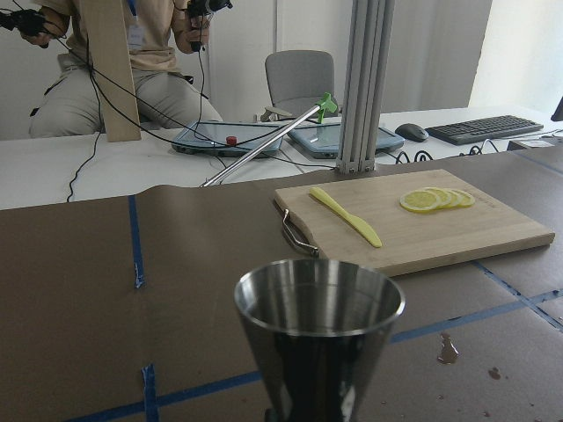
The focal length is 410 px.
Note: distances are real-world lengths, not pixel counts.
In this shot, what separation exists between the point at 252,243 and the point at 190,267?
0.09 metres

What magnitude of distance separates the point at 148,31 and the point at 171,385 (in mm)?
1475

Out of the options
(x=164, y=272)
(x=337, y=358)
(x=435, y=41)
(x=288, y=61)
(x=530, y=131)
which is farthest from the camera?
(x=435, y=41)

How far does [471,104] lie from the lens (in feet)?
7.87

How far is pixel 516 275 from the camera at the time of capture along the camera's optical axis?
1.621ft

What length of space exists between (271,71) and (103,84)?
1.17m

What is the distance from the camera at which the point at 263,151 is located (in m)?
1.10

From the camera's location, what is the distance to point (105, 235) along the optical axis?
549 mm

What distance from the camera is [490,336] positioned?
404mm

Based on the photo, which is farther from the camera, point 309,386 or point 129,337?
point 129,337

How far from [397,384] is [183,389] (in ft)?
0.59

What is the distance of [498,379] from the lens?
0.36 metres

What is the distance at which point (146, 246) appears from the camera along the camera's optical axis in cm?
52.6

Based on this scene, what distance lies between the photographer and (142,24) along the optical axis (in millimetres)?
1486

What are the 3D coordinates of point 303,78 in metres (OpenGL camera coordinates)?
(0.121, 0.740, -2.248)

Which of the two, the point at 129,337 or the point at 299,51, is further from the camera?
the point at 299,51

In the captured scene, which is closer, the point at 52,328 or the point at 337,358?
the point at 337,358

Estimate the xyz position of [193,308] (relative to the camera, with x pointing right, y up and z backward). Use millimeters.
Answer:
(-92, -99, -427)

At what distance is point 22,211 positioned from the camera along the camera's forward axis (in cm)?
59.7

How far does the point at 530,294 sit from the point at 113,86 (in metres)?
1.09

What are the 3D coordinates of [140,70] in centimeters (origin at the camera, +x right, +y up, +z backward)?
(-52.6, 53.0, -152.0)

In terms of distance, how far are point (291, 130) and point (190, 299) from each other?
88.1 centimetres

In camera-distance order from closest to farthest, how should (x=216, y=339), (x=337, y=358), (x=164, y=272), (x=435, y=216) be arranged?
(x=337, y=358) < (x=216, y=339) < (x=164, y=272) < (x=435, y=216)
